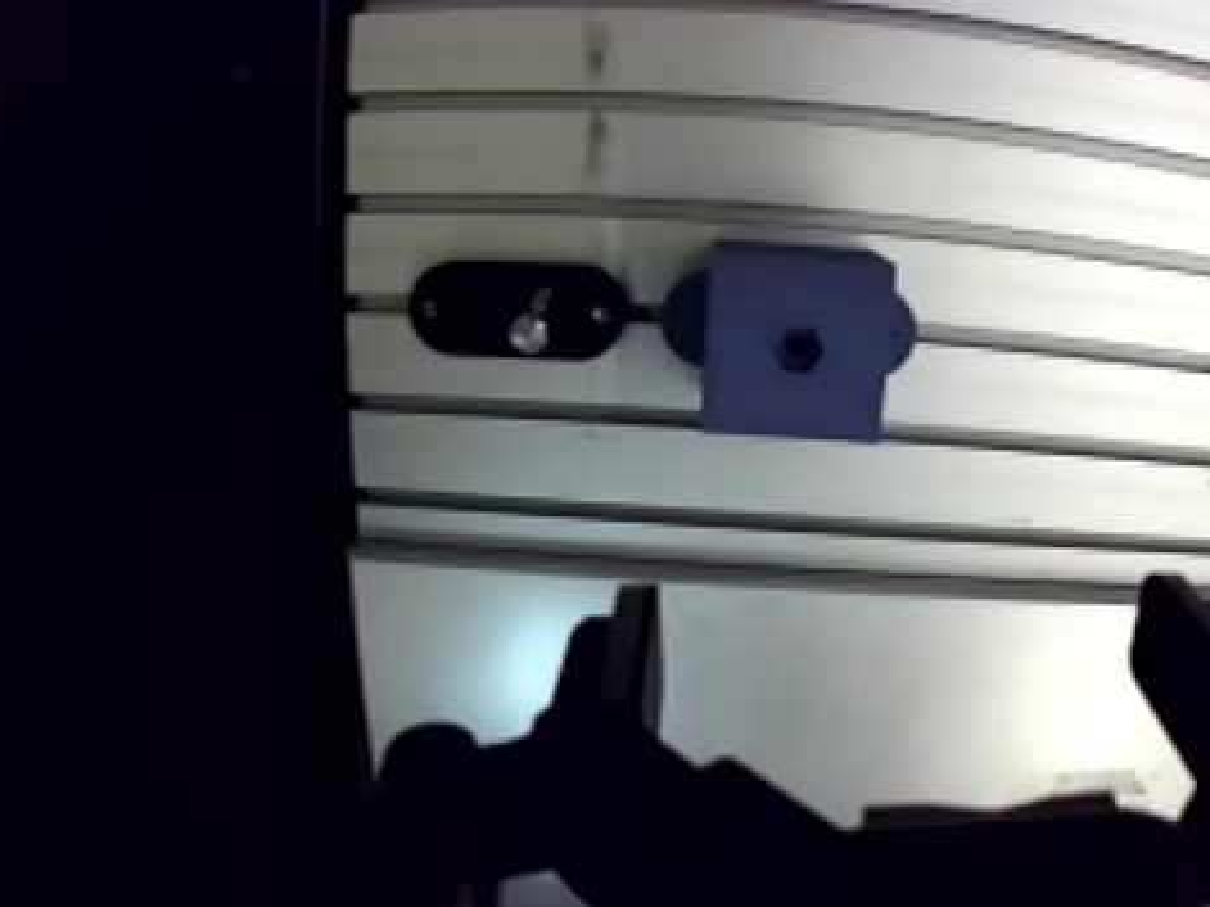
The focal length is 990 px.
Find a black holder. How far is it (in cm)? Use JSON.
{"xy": [455, 304], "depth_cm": 44.6}
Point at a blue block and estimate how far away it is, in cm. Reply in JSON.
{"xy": [777, 399], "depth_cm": 40.0}
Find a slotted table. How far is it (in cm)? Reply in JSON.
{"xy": [1139, 489], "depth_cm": 48.5}
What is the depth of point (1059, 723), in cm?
52.0
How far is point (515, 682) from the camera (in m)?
0.51
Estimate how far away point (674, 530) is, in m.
0.49
